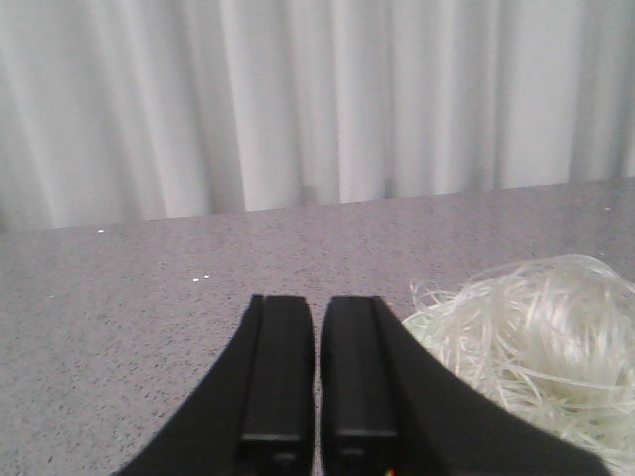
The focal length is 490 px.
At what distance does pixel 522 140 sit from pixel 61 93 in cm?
61.7

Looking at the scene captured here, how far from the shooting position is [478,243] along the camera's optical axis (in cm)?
54.5

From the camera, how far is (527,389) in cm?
28.1

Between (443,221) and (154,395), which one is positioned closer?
(154,395)

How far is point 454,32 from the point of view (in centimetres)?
60.3

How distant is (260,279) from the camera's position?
513 mm

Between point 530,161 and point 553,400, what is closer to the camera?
point 553,400

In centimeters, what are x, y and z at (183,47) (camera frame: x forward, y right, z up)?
(61.7, -17.0, 24.4)

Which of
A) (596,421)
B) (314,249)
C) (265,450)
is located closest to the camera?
(265,450)

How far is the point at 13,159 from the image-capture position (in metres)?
0.664

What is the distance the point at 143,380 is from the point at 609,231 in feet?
1.639

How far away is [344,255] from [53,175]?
0.423m

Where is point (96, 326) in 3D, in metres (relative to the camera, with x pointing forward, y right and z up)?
(0.463, -0.206, -0.082)

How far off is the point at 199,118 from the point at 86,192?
0.196m

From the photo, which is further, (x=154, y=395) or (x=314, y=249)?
(x=314, y=249)

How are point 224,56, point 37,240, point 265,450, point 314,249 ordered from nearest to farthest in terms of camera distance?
point 265,450
point 314,249
point 224,56
point 37,240

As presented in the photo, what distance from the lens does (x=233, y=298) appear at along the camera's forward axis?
48.6cm

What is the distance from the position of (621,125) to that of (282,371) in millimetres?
748

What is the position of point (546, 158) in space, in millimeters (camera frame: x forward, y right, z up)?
(673, 316, 109)

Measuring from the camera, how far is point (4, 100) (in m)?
0.623

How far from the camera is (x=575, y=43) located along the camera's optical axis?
60.6 cm

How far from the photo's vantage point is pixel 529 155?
677 millimetres

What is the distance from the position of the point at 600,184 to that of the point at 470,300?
0.458m
